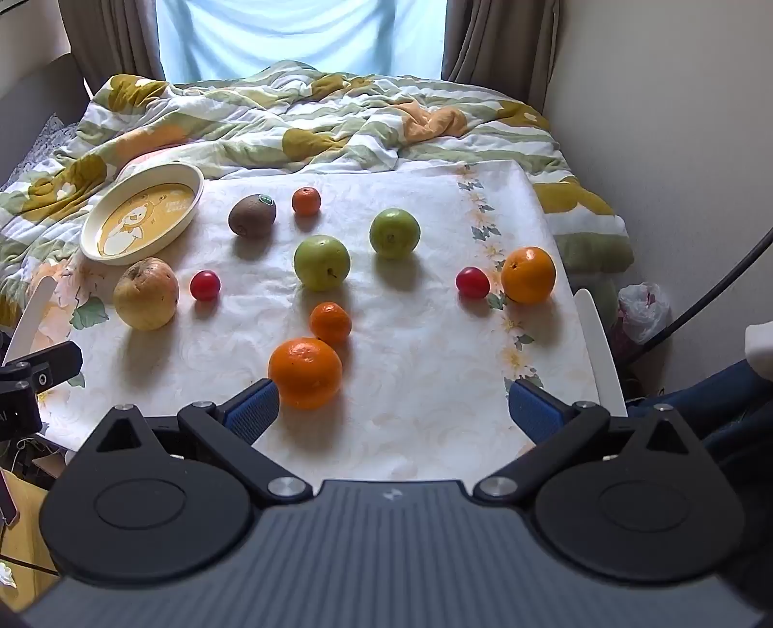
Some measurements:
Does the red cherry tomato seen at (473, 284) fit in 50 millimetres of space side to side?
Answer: Yes
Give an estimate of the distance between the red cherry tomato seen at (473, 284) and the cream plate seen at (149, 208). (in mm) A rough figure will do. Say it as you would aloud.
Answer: Four hundred thirty-six millimetres
